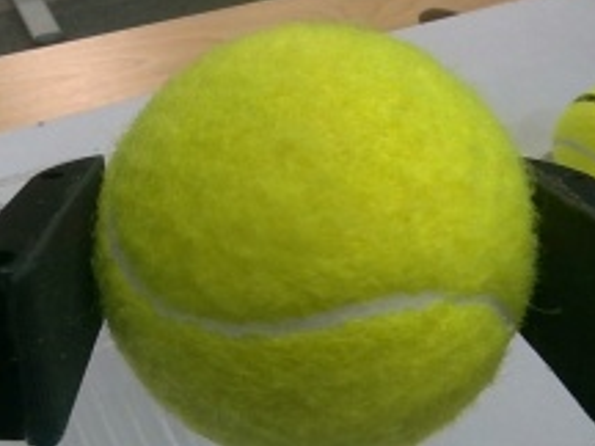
Query: Estimate, in the real 3D scene, the distance from pixel (207,191) to pixel (125,243).
(a) 17mm
(b) 29mm
Result: (a) 17mm
Query: If I'm looking through this camera, how far away is pixel (230,166)?
(a) 50mm
(b) 80mm
Result: (b) 80mm
Query: Pixel (133,282): more than 200mm from the lens or not?
(a) No
(b) Yes
Result: (a) No
Query: Please report the distance between the lens and pixel (453,384).
(a) 154mm
(b) 81mm
Result: (b) 81mm
Query: Is it more than 200mm from the camera to pixel (207,191)?
(a) No
(b) Yes
Result: (a) No
Query: Compute the norm of the vector from pixel (133,282) to pixel (230,166).
(a) 101mm
(b) 23mm
(c) 62mm
(d) 38mm
Result: (b) 23mm
Query: What is the distance between the camera and pixel (144,326)?
(a) 43mm
(b) 85mm
Result: (b) 85mm
